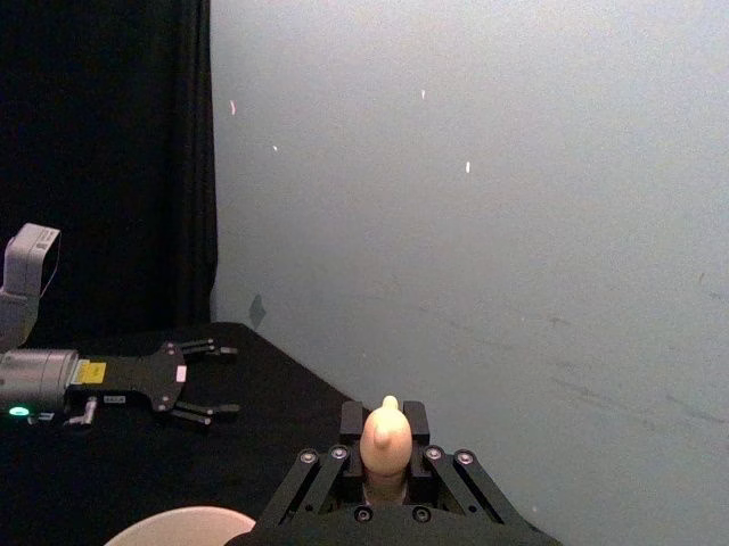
Checking: how far is the surface at column 123, row 254 from my camera right now?

Approximately 973 millimeters.

From the camera's point of view, is the surface at column 88, row 333 or the surface at column 656, row 507 farther away?

The surface at column 88, row 333.

State how much farther from the camera the surface at column 65, row 216 is than the surface at column 641, row 345.

Approximately 509 millimeters.

What's farther from the viewpoint: the surface at column 252, row 238 or the surface at column 684, row 181?

The surface at column 252, row 238.

how far is the surface at column 123, row 254 from the surface at column 656, row 507 in real life

Approximately 1003 millimeters.

